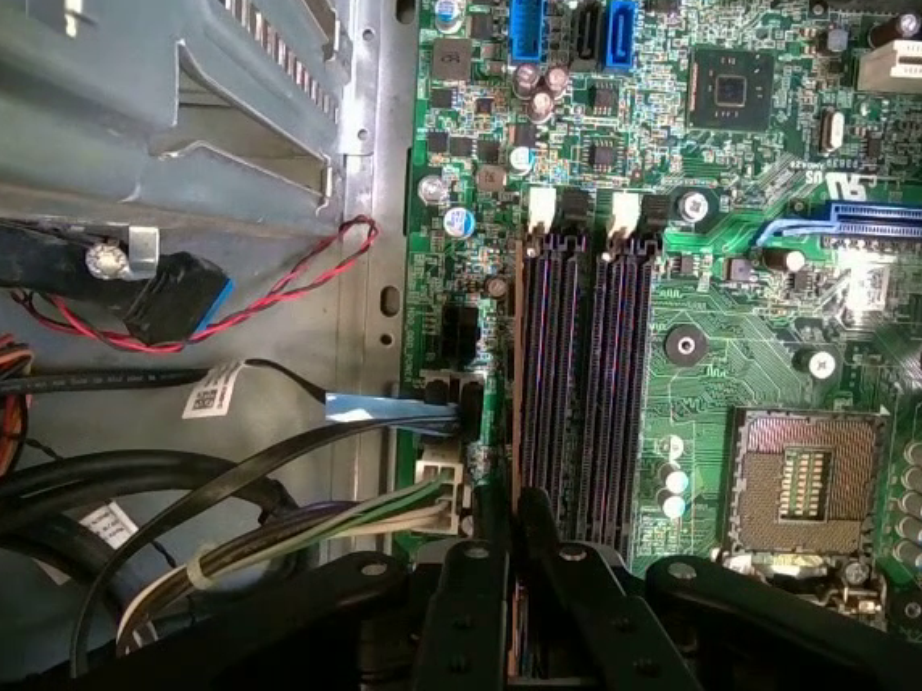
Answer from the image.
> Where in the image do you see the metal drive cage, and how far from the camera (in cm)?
(x=192, y=63), 7.8cm
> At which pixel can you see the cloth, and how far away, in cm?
not visible
